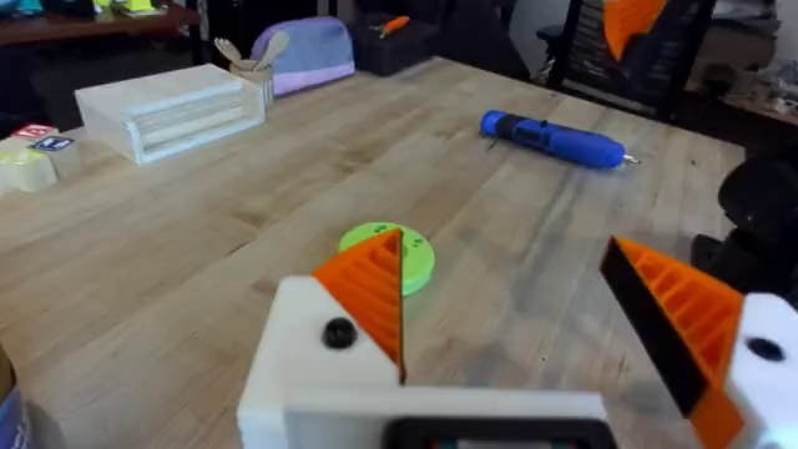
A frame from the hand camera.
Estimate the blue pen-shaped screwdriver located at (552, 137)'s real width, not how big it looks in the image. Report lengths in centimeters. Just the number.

4.5

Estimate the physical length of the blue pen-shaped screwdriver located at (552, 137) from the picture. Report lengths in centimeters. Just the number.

24.0

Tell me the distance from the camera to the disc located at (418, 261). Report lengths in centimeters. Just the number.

41.4

